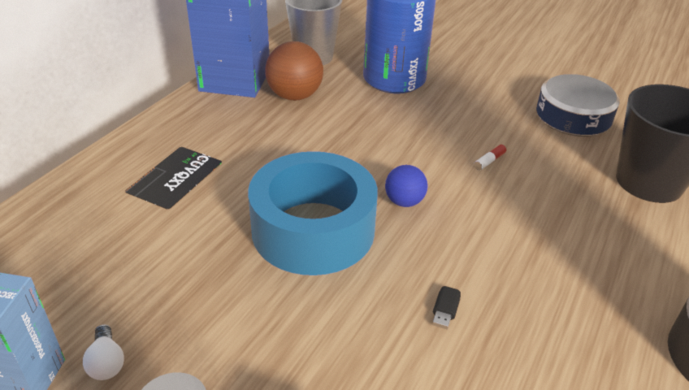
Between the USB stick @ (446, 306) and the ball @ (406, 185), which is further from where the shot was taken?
The ball.
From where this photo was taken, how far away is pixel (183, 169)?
0.641m.
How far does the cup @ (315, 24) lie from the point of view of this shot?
0.769m.
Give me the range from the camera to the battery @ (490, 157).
0.656m.
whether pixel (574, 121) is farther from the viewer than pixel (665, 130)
Yes.
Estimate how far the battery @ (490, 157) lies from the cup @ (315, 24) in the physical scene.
0.272m.
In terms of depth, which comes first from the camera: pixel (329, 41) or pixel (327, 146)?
Pixel (327, 146).
